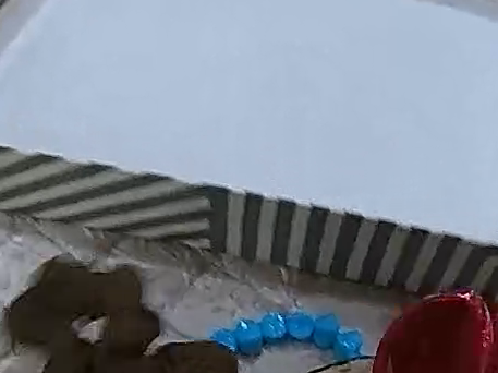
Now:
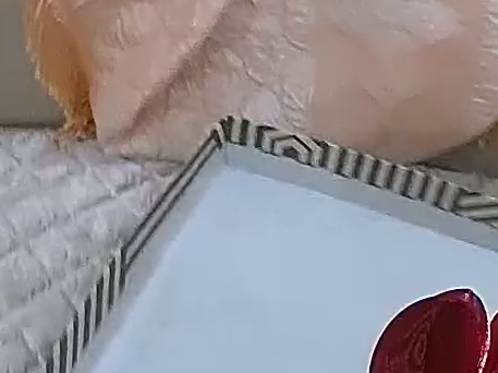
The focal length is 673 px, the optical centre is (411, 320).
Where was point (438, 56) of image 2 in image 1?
out of view
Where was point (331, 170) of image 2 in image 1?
out of view
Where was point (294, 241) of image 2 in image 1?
out of view
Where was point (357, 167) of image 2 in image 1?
out of view
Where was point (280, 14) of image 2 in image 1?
out of view
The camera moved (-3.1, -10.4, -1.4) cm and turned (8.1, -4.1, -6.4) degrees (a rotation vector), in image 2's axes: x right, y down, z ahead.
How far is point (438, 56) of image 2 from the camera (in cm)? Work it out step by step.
In image 1: out of view, so can't triangulate
Depth by eye: about 37.5 cm
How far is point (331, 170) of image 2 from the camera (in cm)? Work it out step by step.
In image 1: out of view, so can't triangulate
Depth by eye: about 39.0 cm
